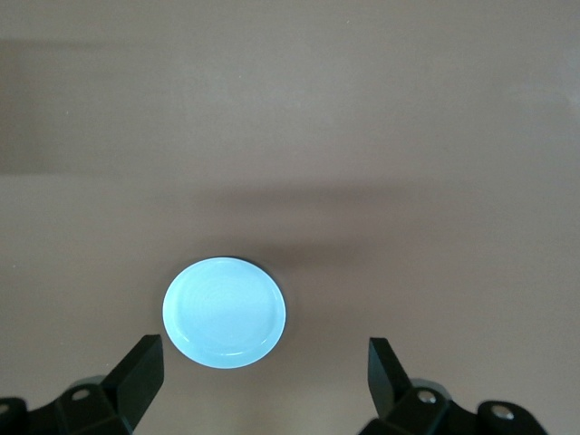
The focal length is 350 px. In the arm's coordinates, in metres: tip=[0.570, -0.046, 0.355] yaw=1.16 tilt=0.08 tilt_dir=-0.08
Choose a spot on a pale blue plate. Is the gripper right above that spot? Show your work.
Pale blue plate: pixel (224, 308)
Going straight down, the gripper lands at: (275, 211)
Gap right in the image ≈ -0.085 m
Gap up in the image ≈ -0.151 m
Image right, in the arm's axes = (cos(yaw), sin(yaw)) = (cos(1.16), sin(1.16)) = (0.399, 0.917)
Image up, in the arm's axes = (-sin(yaw), cos(yaw)) = (-0.917, 0.399)
Move = gap right × image right + gap up × image up = -0.085 × (0.399, 0.917) + (-0.151) × (-0.917, 0.399) = (0.105, -0.138) m
Target = tip + move = (0.570, -0.046) + (0.105, -0.138) = (0.675, -0.184) m
Distance to move = √(0.105² + (-0.138)²) = 0.173 m
Lined up (within 0.02 m)? 0.173 ≥ 0.02, so no
